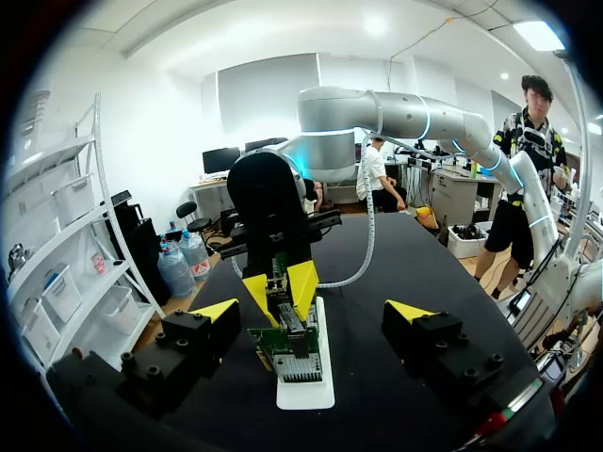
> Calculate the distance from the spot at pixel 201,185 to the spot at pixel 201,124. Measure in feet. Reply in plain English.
A string stretched from the spot at pixel 201,185 to the spot at pixel 201,124 would measure 3.9 feet.
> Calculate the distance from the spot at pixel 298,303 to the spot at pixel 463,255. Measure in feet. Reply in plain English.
A string stretched from the spot at pixel 298,303 to the spot at pixel 463,255 would measure 6.6 feet.
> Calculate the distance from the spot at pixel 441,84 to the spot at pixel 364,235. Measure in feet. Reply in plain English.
A string stretched from the spot at pixel 441,84 to the spot at pixel 364,235 would measure 11.4 feet.
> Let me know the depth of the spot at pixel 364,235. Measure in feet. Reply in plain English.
The range from the camera to the spot at pixel 364,235 is 2.0 feet.
